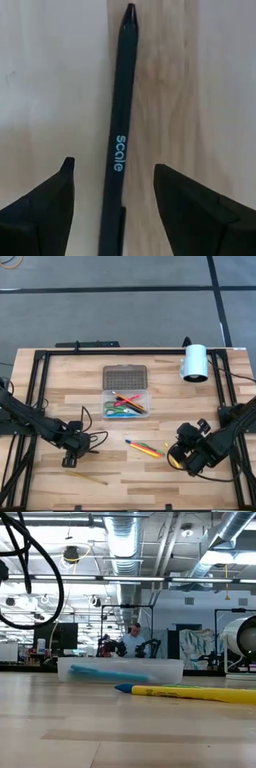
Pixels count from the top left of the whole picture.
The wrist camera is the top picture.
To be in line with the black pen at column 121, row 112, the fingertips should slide 3 mm right.
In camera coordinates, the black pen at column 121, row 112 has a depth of 121 mm.
